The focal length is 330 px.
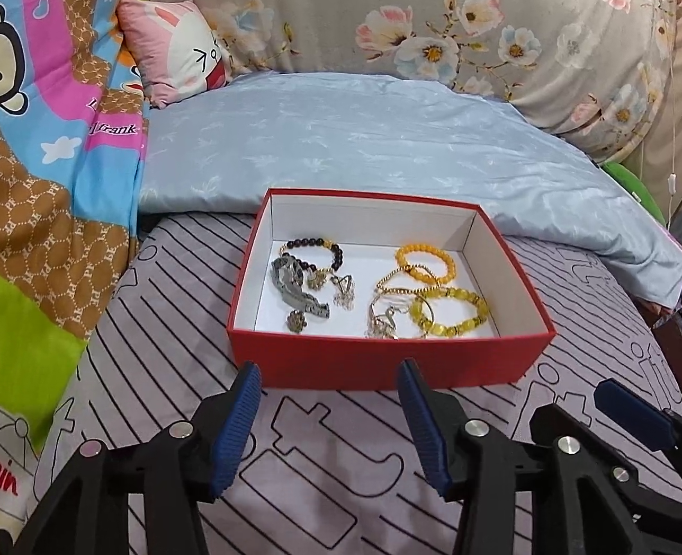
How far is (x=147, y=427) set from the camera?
0.180 meters

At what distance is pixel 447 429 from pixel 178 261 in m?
0.310

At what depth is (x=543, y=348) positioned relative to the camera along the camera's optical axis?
20.8cm

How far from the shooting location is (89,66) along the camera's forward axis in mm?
383

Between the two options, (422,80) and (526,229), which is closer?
(526,229)

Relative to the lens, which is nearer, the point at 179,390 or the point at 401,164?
the point at 179,390

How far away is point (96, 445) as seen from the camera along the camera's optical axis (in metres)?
0.060

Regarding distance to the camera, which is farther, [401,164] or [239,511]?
[401,164]

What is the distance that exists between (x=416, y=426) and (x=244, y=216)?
339mm

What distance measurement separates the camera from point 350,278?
30.9 centimetres

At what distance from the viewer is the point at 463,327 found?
276 millimetres

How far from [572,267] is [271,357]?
41.8 cm

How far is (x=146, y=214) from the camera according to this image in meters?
0.354

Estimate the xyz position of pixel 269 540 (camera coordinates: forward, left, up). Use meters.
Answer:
(0.142, 0.040, -0.155)

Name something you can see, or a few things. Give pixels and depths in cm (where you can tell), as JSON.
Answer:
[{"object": "yellow bead bracelet", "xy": [452, 310]}, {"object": "black bead bracelet", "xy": [313, 249]}, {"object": "striped bedsheet", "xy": [328, 493], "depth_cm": 17.0}, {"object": "orange bead bracelet", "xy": [424, 260]}, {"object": "red box", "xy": [395, 360]}, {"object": "metal wristwatch", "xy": [298, 289], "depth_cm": 29.2}]

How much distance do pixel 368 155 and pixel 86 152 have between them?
42.8 cm

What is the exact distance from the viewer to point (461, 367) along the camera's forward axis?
0.212 metres

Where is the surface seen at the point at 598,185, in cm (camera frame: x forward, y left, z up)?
(63.9, -68.4, 24.3)
